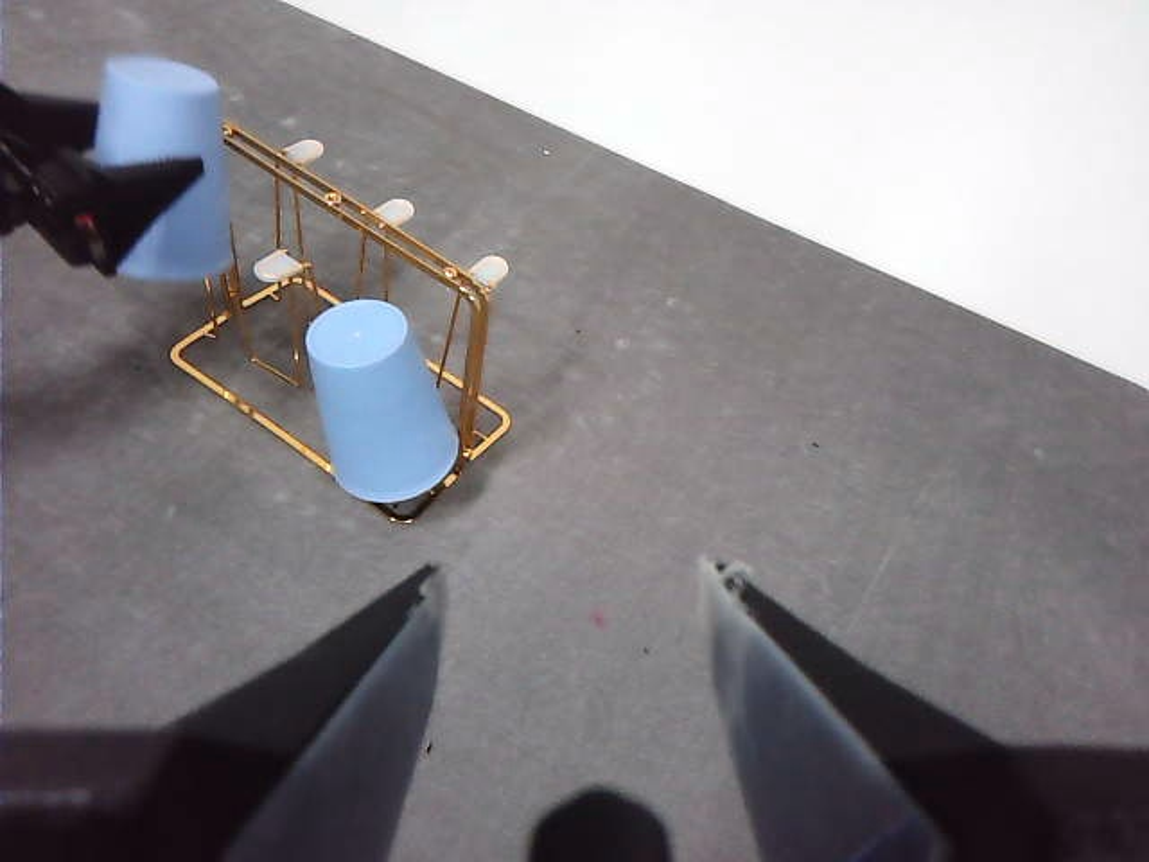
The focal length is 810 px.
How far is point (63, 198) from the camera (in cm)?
38.0
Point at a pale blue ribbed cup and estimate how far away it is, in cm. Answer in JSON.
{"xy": [392, 439], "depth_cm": 46.3}
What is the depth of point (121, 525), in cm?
49.4
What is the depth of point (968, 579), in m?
0.617
